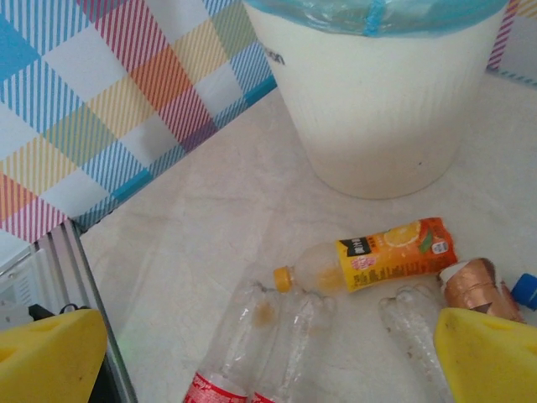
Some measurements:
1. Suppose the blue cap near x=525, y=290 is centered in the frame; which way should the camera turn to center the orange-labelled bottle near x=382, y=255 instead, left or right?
Left.
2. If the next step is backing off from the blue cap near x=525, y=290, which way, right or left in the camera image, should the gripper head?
Left.
